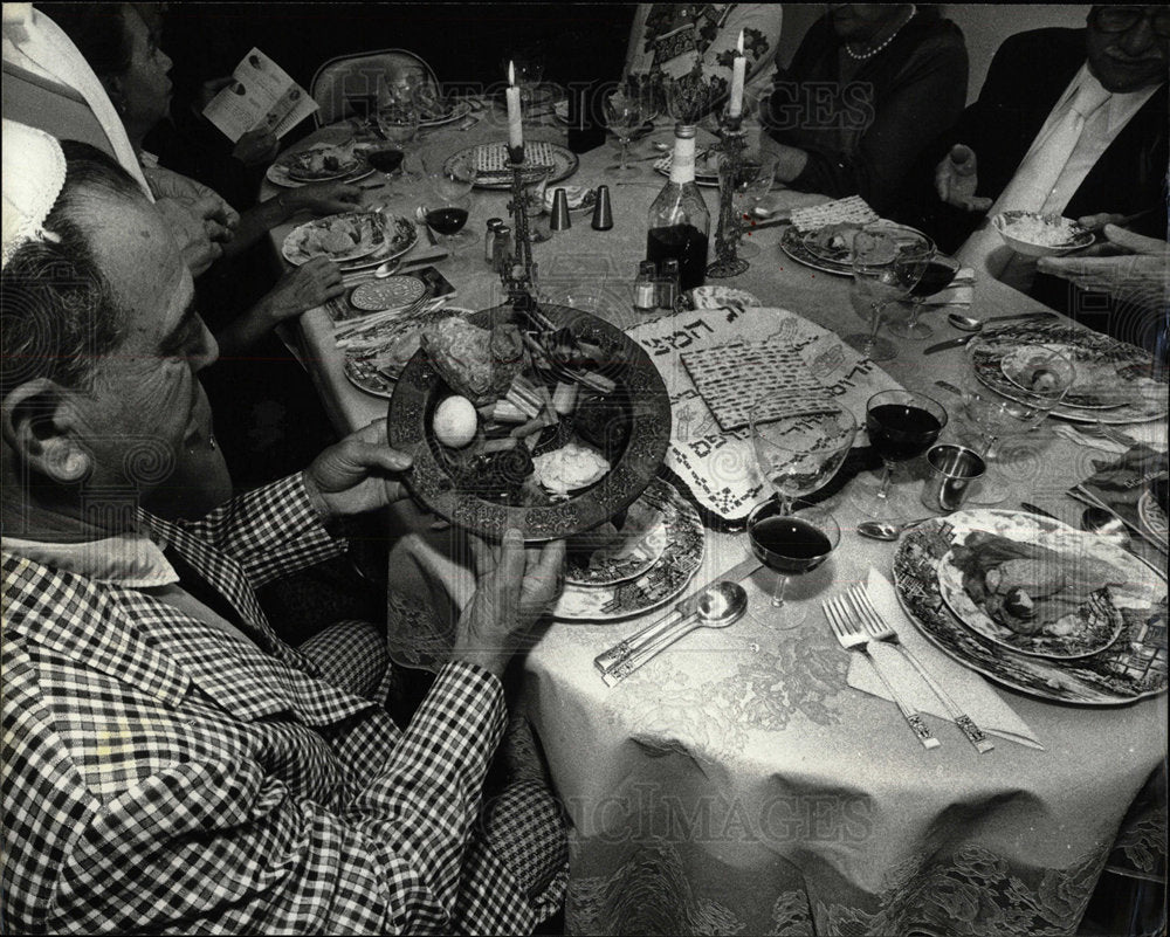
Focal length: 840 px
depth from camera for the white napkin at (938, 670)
79 cm
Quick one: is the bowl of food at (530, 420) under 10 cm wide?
No
